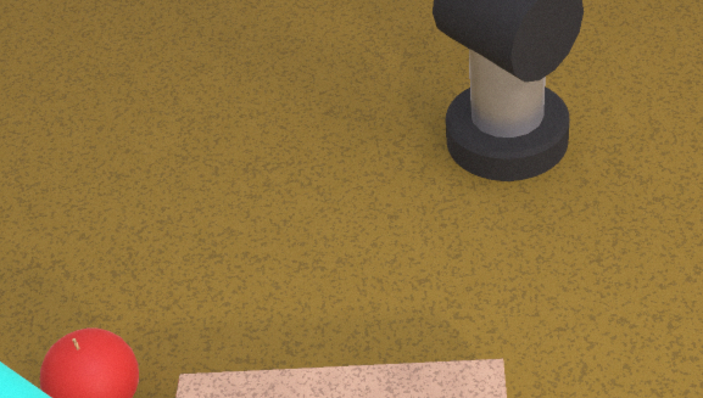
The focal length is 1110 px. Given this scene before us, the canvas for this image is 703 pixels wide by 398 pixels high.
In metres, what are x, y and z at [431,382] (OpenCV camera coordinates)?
(0.058, 0.132, 0.791)

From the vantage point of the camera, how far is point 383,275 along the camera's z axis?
0.92 meters

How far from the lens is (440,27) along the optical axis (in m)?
0.94

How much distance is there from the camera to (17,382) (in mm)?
511

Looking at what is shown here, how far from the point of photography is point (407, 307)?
89.6cm

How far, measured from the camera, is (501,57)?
0.89 m

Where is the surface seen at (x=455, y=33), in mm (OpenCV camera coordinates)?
(87, -140, 930)

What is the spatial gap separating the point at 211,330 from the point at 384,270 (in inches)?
5.93

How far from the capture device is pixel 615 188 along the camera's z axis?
970mm

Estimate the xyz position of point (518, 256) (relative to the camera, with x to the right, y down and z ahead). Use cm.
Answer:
(14.0, 4.8, 92.4)

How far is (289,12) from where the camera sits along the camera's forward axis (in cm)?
121.3

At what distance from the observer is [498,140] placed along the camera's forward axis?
97.8cm

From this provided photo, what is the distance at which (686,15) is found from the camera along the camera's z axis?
1.14 meters
